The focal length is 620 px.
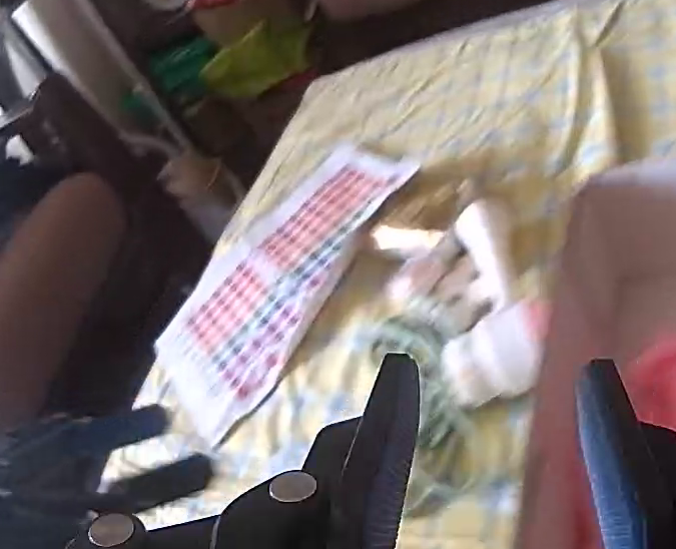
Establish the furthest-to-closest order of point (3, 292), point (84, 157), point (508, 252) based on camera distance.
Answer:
point (84, 157) → point (3, 292) → point (508, 252)

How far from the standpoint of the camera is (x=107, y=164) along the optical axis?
98.8 centimetres

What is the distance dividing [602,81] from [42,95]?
2.800 ft

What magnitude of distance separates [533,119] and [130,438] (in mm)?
364

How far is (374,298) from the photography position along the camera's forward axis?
413 millimetres

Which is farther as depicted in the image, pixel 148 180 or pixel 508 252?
pixel 148 180

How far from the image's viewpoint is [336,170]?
1.775ft

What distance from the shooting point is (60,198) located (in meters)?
0.942

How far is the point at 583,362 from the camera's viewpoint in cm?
25.0

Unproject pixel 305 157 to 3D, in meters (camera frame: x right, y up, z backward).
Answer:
(-0.033, 0.112, -0.596)

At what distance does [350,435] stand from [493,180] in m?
0.355

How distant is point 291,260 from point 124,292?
605mm

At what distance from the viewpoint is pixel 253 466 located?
1.223 feet

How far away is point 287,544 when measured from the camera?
0.075 m

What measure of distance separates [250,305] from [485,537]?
271 mm

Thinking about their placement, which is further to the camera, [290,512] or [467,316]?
[467,316]

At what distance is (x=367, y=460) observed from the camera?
92 millimetres

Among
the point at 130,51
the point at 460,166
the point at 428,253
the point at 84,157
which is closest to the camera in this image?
the point at 428,253

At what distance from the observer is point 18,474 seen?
26.4 centimetres

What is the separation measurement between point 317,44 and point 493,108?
101.0 centimetres

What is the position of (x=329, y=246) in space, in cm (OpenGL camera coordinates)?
(-0.6, 2.1, -47.1)

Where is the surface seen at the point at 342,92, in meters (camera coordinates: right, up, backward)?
(0.000, 0.199, -0.664)

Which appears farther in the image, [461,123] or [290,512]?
[461,123]
